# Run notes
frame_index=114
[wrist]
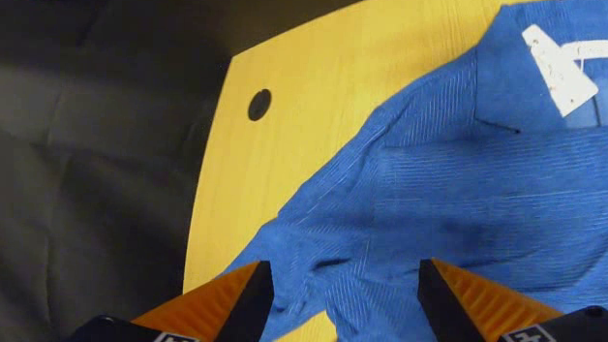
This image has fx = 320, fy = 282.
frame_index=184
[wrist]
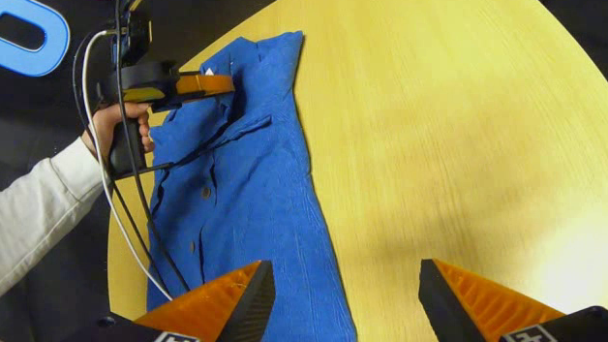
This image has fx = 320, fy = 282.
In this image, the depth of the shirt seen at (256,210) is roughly 42.3 cm.
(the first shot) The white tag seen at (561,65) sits 17.1 cm from the camera.
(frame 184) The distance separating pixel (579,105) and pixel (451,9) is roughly 23.1 cm.
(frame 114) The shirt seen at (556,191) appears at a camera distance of 16.4 cm.
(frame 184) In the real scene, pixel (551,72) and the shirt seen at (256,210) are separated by 41.8 cm, point to point.
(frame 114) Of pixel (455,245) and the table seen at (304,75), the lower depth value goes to pixel (455,245).
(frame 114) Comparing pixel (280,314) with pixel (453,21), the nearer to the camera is pixel (453,21).
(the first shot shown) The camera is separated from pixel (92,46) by 40.0 cm.
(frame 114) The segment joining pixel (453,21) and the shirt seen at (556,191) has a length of 22.0 cm.
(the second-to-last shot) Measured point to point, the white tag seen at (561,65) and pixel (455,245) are 18.8 cm apart.
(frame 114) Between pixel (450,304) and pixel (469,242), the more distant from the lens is pixel (469,242).
